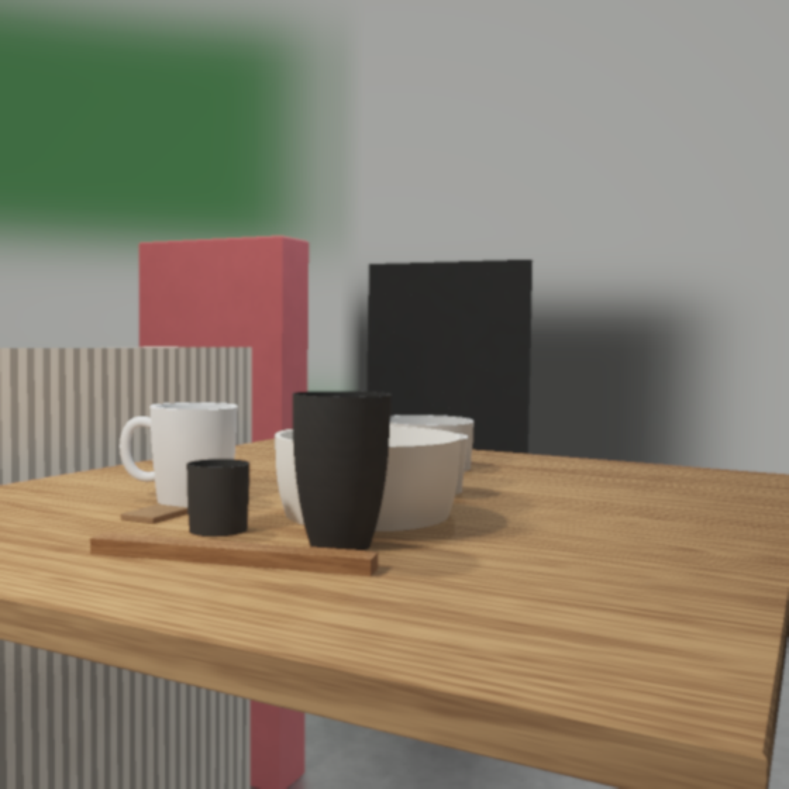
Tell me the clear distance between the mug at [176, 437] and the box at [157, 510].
roughly 22 mm
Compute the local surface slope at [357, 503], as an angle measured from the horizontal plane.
roughly 81 deg
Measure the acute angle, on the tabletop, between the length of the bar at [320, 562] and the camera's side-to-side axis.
roughly 13 deg
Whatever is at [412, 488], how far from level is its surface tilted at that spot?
roughly 84 deg
